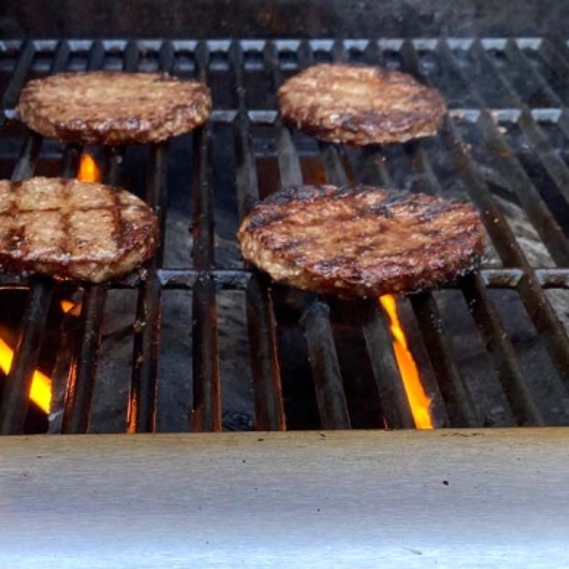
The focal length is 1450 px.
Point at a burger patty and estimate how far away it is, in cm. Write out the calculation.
Pixel: (362, 239)
Endpoints: (238, 236), (483, 242)
Apparent size = √((483 - 238)² + (242 - 236)²) = 245 px
True size ≈ 10.9 cm
Distance = focal length · true size / apparent size = 1450 · 10.9 / 245 = 64.5 cm
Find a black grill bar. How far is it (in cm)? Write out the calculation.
Pixel: (255, 282)
Endpoints: (232, 43), (272, 430)
Apparent size = √((272 - 232)² + (430 - 43)²) = 389 px
True size ≈ 16.2 cm
Distance = focal length · true size / apparent size = 1450 · 16.2 / 389 = 60.4 cm
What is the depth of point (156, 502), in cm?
44.1
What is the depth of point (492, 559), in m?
0.427
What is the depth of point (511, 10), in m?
0.867
